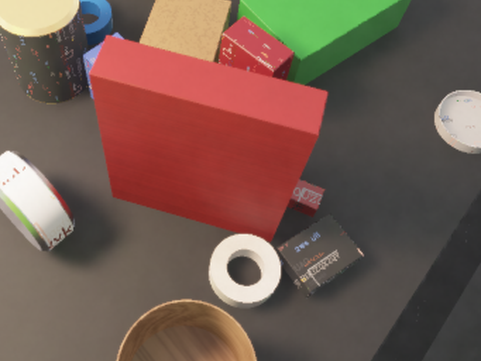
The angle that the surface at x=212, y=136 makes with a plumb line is 0 deg.
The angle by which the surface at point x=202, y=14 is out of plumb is 90 deg.
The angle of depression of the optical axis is 63 deg.
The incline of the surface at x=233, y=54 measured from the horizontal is 90 deg.
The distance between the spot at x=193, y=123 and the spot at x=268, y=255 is 16.6 cm.
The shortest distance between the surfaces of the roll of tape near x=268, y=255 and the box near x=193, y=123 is 0.5 cm.
